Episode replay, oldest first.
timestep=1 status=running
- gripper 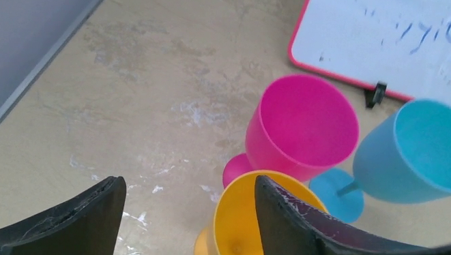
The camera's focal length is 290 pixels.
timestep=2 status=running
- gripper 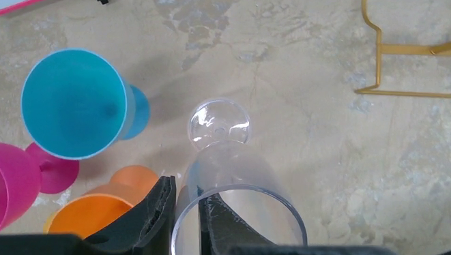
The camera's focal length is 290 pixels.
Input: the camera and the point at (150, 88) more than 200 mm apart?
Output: yes
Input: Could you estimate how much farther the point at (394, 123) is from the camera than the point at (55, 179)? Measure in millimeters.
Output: ~67 mm
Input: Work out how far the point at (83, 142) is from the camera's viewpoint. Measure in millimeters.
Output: ~249 mm
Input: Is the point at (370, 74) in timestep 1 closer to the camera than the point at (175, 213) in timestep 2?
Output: no
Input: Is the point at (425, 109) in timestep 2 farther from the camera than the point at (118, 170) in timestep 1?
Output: yes
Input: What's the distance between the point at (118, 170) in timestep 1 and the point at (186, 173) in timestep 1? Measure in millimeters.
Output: ~82 mm
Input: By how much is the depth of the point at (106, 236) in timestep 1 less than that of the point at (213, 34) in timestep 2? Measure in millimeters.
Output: 282 mm
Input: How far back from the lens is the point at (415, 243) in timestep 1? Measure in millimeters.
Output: ~380 mm
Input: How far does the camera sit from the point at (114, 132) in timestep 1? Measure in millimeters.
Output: ~371 mm
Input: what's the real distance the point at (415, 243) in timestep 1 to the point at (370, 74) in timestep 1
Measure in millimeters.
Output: ~237 mm
